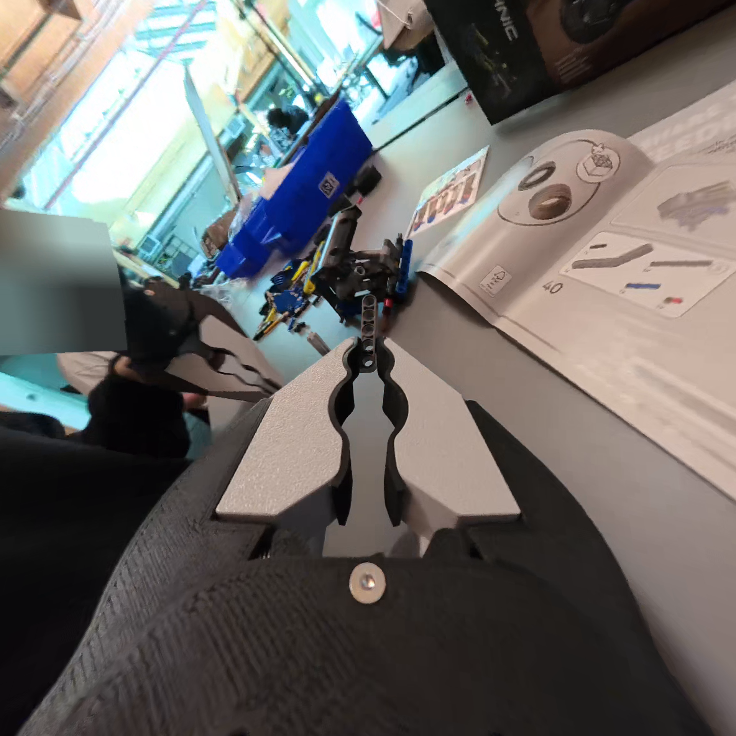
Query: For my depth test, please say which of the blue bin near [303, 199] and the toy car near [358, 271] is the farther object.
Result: The blue bin.
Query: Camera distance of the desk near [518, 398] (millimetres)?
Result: 143 millimetres.
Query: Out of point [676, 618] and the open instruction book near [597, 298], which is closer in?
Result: Point [676, 618].
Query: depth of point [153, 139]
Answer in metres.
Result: 4.558 metres.
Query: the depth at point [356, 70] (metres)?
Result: 3.393 metres.
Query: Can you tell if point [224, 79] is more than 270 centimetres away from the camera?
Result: Yep.
